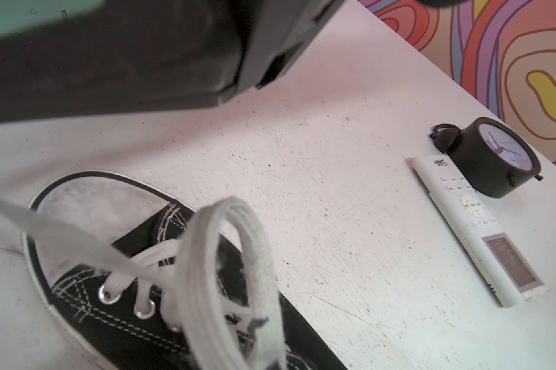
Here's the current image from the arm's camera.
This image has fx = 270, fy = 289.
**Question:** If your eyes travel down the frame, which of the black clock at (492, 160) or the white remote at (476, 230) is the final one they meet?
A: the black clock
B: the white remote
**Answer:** B

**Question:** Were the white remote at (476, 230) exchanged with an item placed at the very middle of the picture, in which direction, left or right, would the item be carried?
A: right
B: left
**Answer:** A

